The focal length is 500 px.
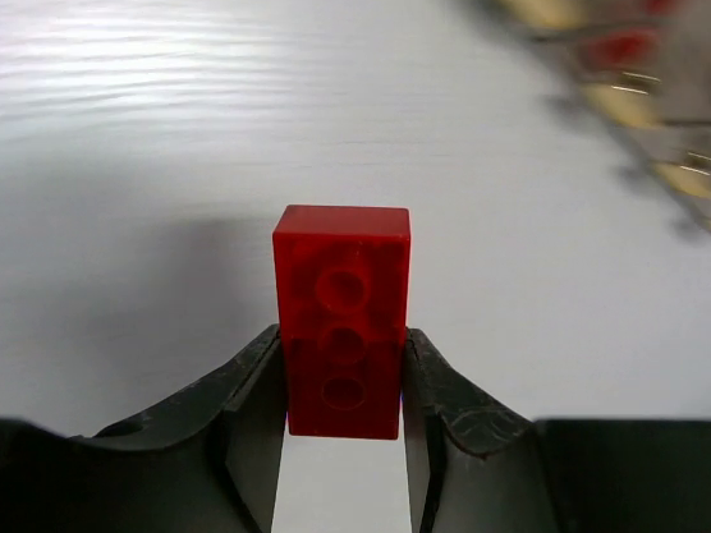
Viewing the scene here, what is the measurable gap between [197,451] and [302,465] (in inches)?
8.14

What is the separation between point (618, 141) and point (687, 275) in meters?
0.17

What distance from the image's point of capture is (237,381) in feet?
0.32

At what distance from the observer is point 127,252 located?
19.6cm

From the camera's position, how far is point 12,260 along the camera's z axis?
0.585ft

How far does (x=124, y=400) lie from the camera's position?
0.679 feet

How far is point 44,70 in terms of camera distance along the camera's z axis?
17.2 cm

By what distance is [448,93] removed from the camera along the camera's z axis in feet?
0.82

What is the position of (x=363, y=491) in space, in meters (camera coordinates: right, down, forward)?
(0.005, 0.128, 0.281)

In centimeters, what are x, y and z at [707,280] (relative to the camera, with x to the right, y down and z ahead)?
(30.0, 1.2, 41.8)

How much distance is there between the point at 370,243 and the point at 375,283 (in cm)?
1.0

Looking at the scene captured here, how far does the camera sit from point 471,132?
263 millimetres

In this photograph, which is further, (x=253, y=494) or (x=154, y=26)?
(x=154, y=26)

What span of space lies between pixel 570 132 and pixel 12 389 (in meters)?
0.31

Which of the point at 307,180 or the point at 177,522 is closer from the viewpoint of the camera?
the point at 177,522

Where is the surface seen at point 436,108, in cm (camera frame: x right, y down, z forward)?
(4.0, -7.8, 25.0)

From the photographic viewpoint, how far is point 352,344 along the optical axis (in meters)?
0.13

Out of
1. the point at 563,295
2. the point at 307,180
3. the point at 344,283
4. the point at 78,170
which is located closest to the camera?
the point at 344,283

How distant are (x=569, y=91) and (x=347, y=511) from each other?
268 millimetres

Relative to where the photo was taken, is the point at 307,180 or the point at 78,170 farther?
the point at 307,180

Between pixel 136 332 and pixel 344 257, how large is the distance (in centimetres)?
12.7

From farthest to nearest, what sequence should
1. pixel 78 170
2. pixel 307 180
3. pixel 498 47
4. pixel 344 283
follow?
pixel 498 47
pixel 307 180
pixel 78 170
pixel 344 283

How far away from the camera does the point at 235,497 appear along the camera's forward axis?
8.4cm
